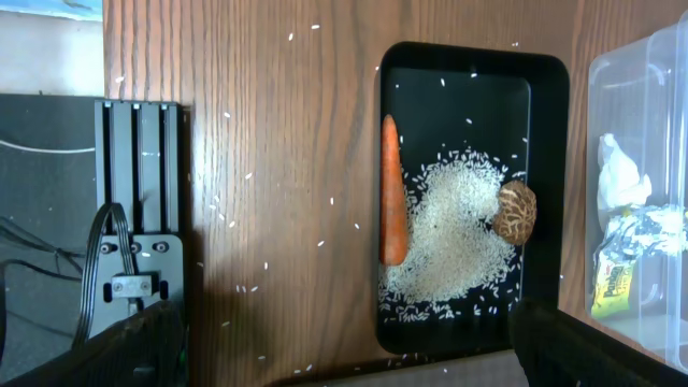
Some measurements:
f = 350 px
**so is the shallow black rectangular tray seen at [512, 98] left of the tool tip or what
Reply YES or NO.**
NO

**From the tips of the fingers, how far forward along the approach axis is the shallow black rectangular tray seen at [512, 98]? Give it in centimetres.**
28.8

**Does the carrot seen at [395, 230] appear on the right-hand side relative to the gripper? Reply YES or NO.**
YES

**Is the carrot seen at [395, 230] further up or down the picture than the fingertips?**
up

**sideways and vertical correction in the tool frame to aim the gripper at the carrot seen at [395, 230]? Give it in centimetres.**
right: 4.3, then down: 9.3

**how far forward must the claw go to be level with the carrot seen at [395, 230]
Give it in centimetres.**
19.3

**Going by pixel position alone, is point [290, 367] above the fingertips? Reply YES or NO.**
NO

